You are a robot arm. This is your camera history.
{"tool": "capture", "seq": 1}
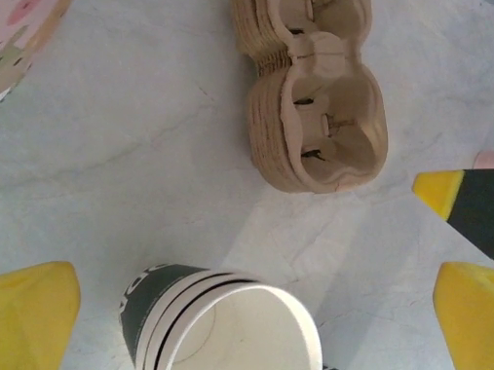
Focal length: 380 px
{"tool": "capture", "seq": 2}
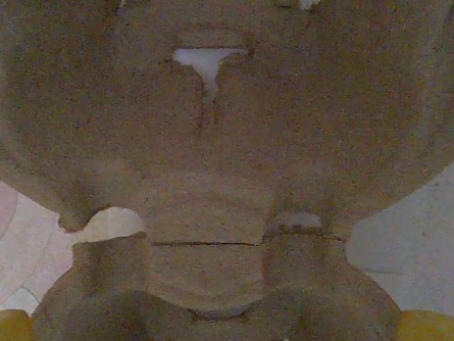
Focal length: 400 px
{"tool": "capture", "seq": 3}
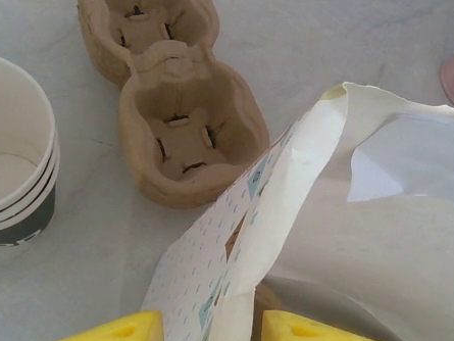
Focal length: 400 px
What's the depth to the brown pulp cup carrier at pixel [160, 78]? Approx. 30.3 centimetres.
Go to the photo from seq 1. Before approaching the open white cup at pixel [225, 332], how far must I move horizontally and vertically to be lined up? Left 2.0 centimetres, down 16.7 centimetres.
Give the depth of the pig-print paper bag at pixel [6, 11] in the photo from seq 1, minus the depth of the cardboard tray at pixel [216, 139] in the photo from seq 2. 2.5 centimetres.
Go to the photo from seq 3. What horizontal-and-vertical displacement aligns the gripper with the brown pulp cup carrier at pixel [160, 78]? Left 3.8 centimetres, up 0.9 centimetres.
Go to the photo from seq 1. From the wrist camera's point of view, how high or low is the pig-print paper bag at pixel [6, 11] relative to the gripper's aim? Up 5.5 centimetres.
